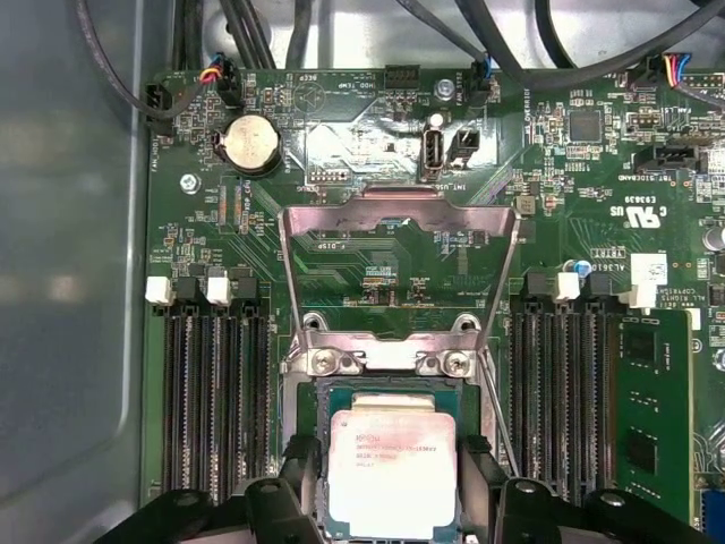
Query: Depth of the surface at (87, 458) from the viewer? In centimetres, please. Digits only.
Result: 13.7
Query: Checking: how far is the surface at (51, 104) from the surface at (596, 77)? In centimetres, please. Digits only.
Result: 17.4
Query: how much further back is the surface at (596, 77) compared to the surface at (51, 104)
In centimetres, please. Digits only.
Result: 4.0
Query: Now find how far the surface at (566, 499) is from the surface at (390, 354). In centimetres, please. Digits only.
Result: 8.0
Query: What's the distance from my viewpoint to the surface at (390, 354)? In centimetres, please. Digits only.
Result: 15.8
